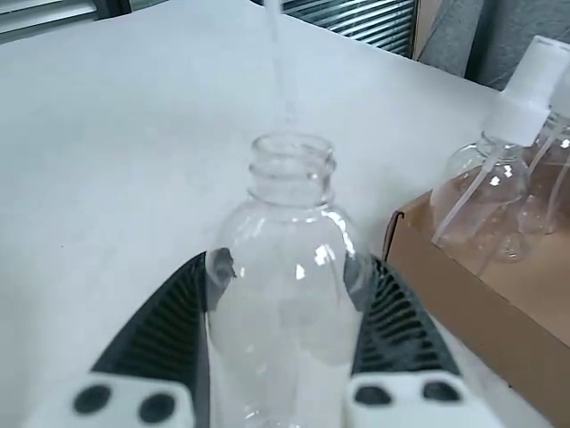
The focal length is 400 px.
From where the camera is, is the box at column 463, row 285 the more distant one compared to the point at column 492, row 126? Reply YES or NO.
YES
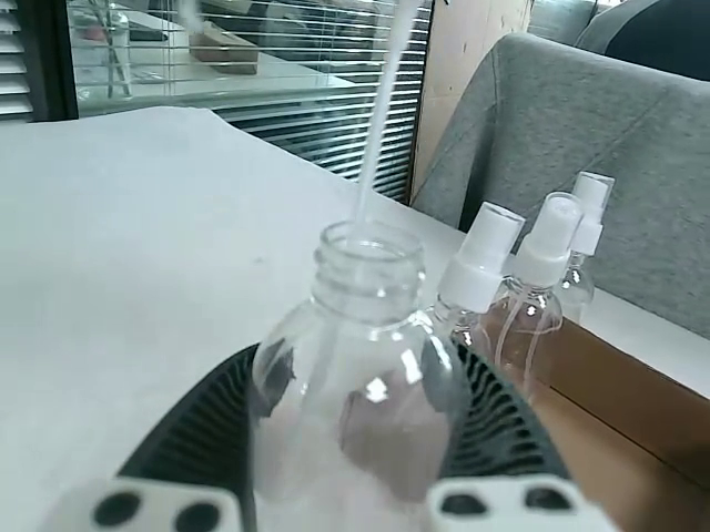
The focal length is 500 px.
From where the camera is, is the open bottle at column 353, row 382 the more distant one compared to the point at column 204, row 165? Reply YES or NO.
NO
